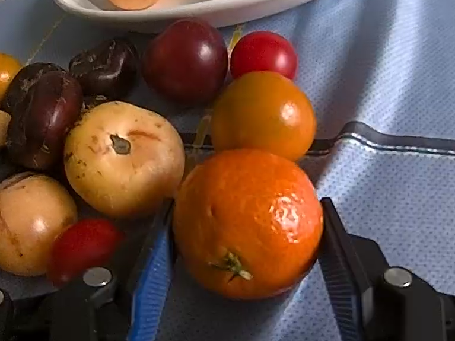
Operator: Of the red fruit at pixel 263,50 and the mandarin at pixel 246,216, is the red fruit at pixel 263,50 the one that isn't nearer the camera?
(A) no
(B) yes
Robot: (B)
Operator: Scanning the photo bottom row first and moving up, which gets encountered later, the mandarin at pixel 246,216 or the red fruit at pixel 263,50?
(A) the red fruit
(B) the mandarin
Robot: (A)
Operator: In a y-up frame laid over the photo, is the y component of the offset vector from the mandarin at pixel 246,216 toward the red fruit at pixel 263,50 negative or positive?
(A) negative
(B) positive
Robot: (B)
